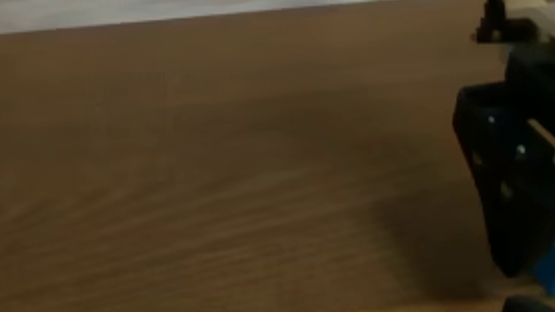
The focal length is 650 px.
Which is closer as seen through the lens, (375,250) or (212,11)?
(375,250)

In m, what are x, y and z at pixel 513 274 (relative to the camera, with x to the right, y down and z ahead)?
(0.101, 0.051, 0.311)

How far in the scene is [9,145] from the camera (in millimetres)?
435

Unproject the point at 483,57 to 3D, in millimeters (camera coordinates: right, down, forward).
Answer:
(170, -84, 576)

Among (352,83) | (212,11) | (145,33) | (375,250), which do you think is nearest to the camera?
(375,250)

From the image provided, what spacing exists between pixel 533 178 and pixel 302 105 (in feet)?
0.762

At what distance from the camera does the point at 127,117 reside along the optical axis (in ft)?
1.555

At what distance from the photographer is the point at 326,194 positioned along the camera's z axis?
0.412 meters

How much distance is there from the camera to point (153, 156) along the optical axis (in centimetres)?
43.4

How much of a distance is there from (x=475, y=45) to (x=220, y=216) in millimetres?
319

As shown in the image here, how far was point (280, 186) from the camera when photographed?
16.41 inches

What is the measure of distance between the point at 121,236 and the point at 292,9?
35.7 cm

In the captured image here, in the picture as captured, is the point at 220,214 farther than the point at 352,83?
No

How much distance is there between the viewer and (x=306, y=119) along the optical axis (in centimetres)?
48.3

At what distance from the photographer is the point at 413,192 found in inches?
16.50

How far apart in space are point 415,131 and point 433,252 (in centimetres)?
12.3

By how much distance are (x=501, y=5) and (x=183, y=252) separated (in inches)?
8.07

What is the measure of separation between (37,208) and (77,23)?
0.279 meters

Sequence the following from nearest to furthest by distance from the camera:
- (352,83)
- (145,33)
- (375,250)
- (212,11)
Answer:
(375,250)
(352,83)
(145,33)
(212,11)

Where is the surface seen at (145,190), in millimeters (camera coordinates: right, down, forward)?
(-83, 21, 404)

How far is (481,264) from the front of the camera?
0.371m

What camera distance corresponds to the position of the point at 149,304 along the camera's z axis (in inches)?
12.96
